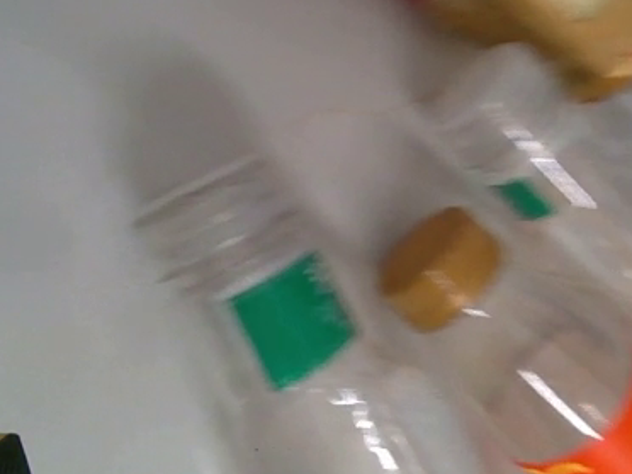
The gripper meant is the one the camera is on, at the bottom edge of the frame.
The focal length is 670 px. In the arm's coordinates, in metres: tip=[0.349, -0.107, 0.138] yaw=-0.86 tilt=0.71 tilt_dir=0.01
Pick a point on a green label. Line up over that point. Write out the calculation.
Green label: at (296, 320)
Where the gripper would land: (163, 363)
Offset right in the image ≈ 0.023 m
Offset up in the image ≈ 0.014 m
Image right, in the arm's axes = (cos(yaw), sin(yaw)) = (cos(-0.86), sin(-0.86)) = (0.652, -0.758)
Image up, in the arm's axes = (-sin(yaw), cos(yaw)) = (0.758, 0.652)
Move = offset right × image right + offset up × image up = 0.023 × (0.652, -0.758) + 0.014 × (0.758, 0.652) = (0.026, -0.008) m
New position = tip + move = (0.349, -0.107) + (0.026, -0.008) = (0.375, -0.115) m
Length of the move = √(0.026² + (-0.008)²) = 0.027 m
Lined up before moving (within 0.02 m)? 0.027 ≥ 0.02, so no
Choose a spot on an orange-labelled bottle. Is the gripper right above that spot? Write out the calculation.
Orange-labelled bottle: at (620, 473)
Where the gripper would land: (163, 363)
Offset right in the image ≈ 0.127 m
Offset up in the image ≈ -0.037 m
Image right, in the arm's axes = (cos(yaw), sin(yaw)) = (cos(-0.86), sin(-0.86)) = (0.652, -0.758)
Image up, in the arm's axes = (-sin(yaw), cos(yaw)) = (0.758, 0.652)
Move = offset right × image right + offset up × image up = 0.127 × (0.652, -0.758) + (-0.037) × (0.758, 0.652) = (0.055, -0.120) m
New position = tip + move = (0.349, -0.107) + (0.055, -0.120) = (0.404, -0.227) m
Length of the move = √(0.055² + (-0.120)²) = 0.132 m
Lined up (within 0.02 m)? 0.132 ≥ 0.02, so no
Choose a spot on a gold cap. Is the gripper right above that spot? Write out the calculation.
Gold cap: at (439, 269)
Where the gripper would land: (163, 363)
Offset right in the image ≈ 0.071 m
Offset up in the image ≈ 0.027 m
Image right, in the arm's axes = (cos(yaw), sin(yaw)) = (cos(-0.86), sin(-0.86)) = (0.652, -0.758)
Image up, in the arm's axes = (-sin(yaw), cos(yaw)) = (0.758, 0.652)
Move = offset right × image right + offset up × image up = 0.071 × (0.652, -0.758) + 0.027 × (0.758, 0.652) = (0.067, -0.036) m
New position = tip + move = (0.349, -0.107) + (0.067, -0.036) = (0.416, -0.143) m
Length of the move = √(0.067² + (-0.036)²) = 0.076 m
Lined up (within 0.02 m)? 0.076 ≥ 0.02, so no
